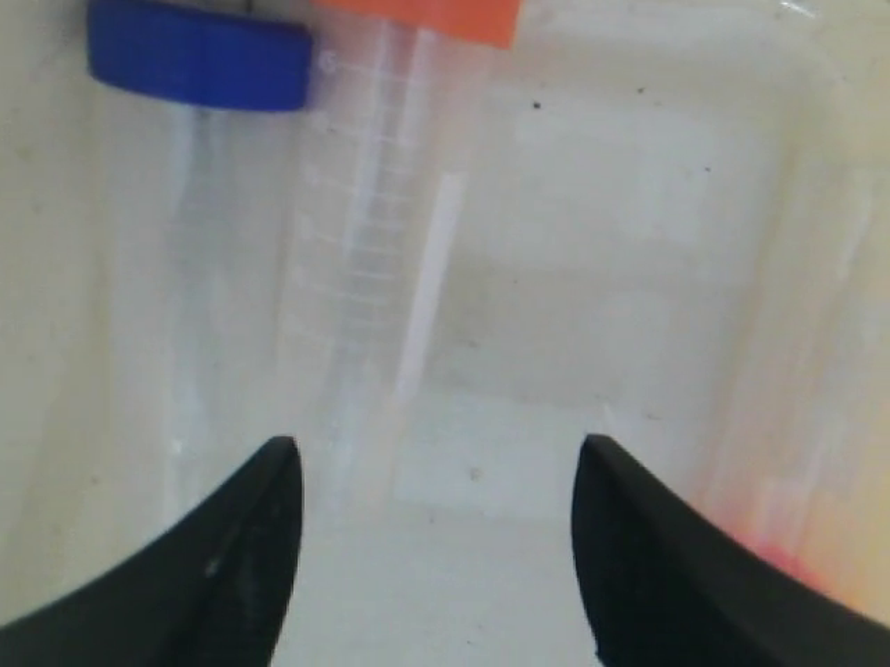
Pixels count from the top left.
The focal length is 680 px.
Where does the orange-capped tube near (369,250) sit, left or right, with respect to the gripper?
Left.

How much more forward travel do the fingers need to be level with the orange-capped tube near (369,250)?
32 mm.

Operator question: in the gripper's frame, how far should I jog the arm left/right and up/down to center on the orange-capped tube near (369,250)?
Left 14 mm; up 34 mm.

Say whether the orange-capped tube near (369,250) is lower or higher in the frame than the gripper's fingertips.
Higher.

